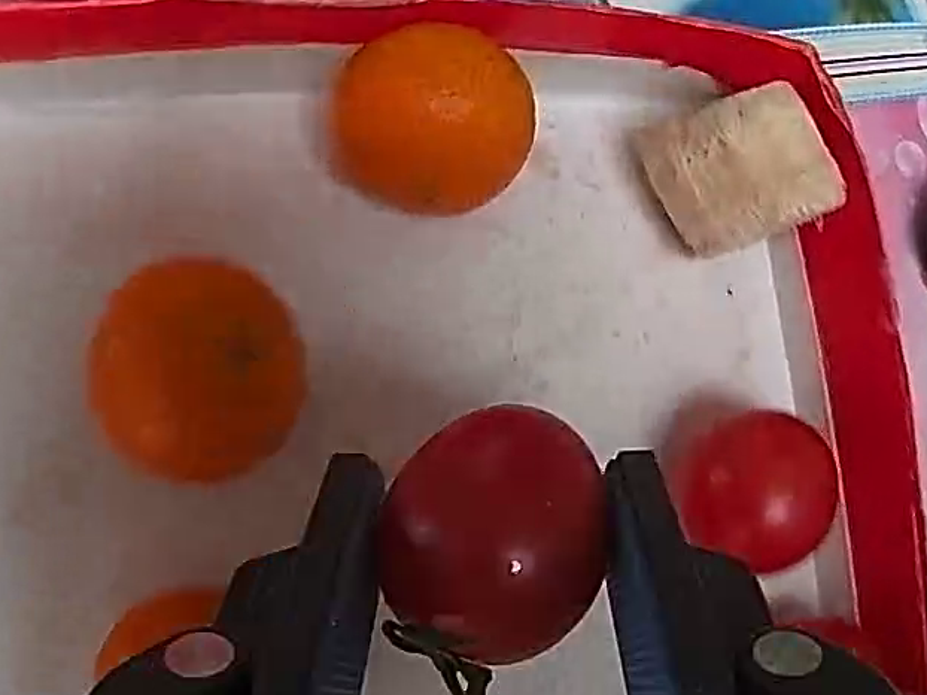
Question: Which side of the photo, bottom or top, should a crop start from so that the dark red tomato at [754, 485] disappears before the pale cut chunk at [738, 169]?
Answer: bottom

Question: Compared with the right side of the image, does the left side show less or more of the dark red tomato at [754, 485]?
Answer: less

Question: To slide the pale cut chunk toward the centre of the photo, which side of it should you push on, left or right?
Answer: right

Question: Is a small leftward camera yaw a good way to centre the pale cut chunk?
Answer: no

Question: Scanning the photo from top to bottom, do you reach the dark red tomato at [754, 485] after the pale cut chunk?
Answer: yes

